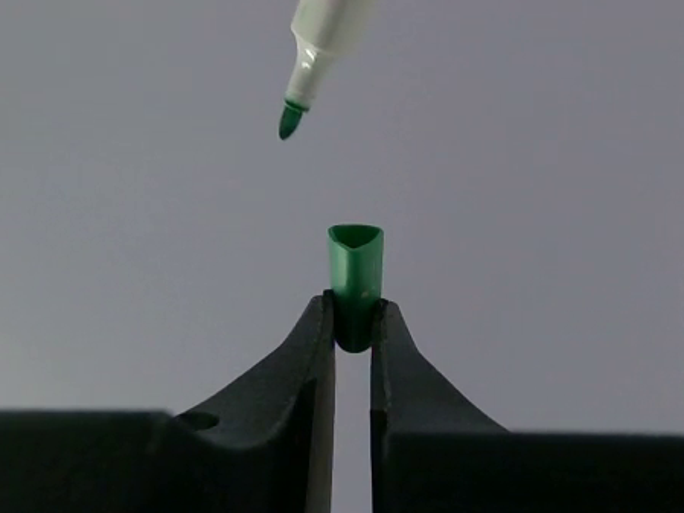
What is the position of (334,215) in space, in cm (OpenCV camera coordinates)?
(-0.7, -4.5, 64.6)

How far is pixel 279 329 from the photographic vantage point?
59.9cm

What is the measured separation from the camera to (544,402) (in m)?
0.60

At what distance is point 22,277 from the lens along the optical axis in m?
0.67

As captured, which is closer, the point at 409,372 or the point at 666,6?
the point at 409,372

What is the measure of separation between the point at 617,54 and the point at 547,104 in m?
0.09

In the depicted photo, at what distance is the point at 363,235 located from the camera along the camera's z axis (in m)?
0.14

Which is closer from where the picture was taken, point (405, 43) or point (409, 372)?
point (409, 372)

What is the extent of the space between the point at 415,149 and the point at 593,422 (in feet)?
1.10

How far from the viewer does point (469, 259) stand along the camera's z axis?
2.031ft

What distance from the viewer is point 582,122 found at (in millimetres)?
594

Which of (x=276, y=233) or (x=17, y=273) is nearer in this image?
(x=276, y=233)

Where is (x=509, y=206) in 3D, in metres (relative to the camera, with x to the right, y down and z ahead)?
(0.175, -0.052, 0.610)

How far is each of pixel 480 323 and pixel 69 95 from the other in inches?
19.55

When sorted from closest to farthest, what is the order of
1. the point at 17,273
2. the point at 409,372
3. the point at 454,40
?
the point at 409,372 → the point at 454,40 → the point at 17,273

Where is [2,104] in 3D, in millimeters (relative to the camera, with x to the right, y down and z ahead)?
(-371, -167, 671)

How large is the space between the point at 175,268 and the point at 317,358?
0.54 m

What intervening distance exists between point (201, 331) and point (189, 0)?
0.34 metres

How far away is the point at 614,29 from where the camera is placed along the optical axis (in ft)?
1.93

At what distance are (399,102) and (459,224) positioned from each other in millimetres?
147

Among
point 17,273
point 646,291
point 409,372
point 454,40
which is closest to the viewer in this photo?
point 409,372

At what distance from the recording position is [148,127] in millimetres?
622

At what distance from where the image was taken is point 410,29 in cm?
64.0
